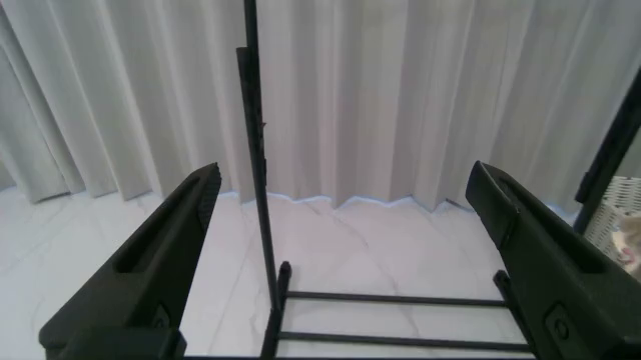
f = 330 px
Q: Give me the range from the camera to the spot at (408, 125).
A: about 130.6 cm
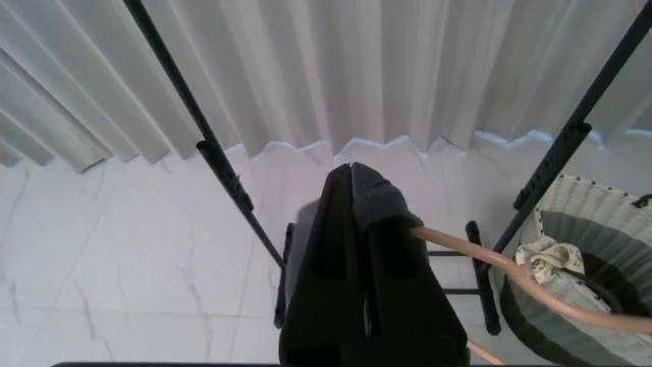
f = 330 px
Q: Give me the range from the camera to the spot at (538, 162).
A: about 142.9 cm
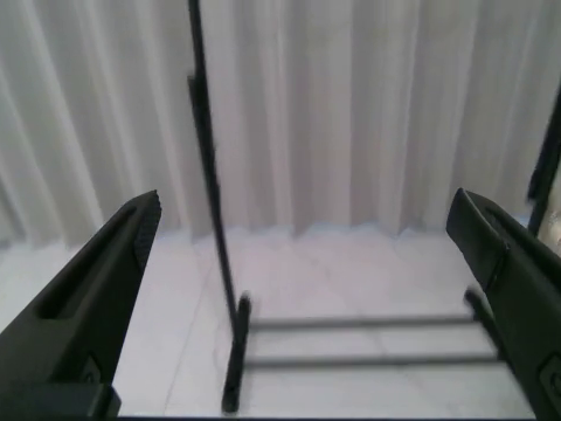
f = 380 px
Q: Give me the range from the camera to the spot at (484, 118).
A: about 138.6 cm
